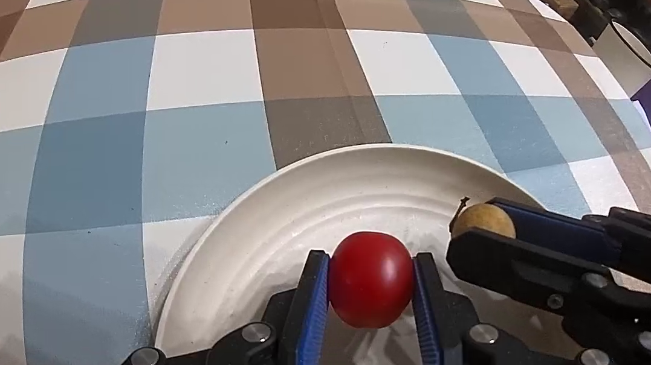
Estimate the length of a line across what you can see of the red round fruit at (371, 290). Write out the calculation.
Real size ≈ 3.2 cm
Edges: (371, 231), (371, 329)
Apparent size = 329 − 231 = 98 px
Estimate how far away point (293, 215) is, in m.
0.143
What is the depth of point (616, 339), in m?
0.075
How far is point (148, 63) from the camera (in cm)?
18.5
